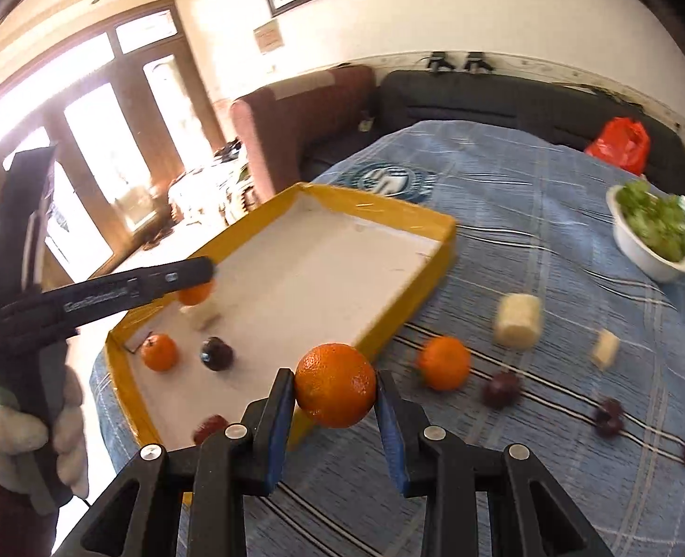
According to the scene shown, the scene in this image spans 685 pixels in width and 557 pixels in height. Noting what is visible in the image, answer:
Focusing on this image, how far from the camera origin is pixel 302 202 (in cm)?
38.4

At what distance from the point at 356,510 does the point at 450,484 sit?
0.399 ft

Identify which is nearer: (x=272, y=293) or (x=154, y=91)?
(x=272, y=293)

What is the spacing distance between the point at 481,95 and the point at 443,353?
4.844ft

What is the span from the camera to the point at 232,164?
2050mm

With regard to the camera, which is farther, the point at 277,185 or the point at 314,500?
the point at 277,185

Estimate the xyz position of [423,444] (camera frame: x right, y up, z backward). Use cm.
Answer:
(2.3, -4.5, -6.8)

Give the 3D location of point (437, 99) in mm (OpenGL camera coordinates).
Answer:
(500, 941, -1238)

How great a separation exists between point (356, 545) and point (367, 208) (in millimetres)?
319

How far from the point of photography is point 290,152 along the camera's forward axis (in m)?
1.339

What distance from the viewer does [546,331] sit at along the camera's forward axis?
19.3cm

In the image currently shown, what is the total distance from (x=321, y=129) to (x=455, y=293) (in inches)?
56.40

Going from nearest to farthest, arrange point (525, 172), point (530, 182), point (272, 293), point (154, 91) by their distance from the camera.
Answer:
point (272, 293) → point (530, 182) → point (525, 172) → point (154, 91)

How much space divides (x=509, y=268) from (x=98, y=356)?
19.36 inches

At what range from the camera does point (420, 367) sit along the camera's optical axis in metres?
0.176

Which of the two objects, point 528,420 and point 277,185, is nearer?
point 528,420

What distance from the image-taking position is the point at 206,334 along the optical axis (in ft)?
0.837

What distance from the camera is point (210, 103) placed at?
2.598m

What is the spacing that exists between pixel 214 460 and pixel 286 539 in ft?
0.417

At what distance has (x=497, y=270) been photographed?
0.252 m

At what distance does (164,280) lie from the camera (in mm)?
141

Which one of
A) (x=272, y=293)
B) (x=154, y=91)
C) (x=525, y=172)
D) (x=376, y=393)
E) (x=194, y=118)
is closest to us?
(x=376, y=393)

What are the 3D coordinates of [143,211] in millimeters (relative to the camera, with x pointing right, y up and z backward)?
(-2072, 750, -2456)
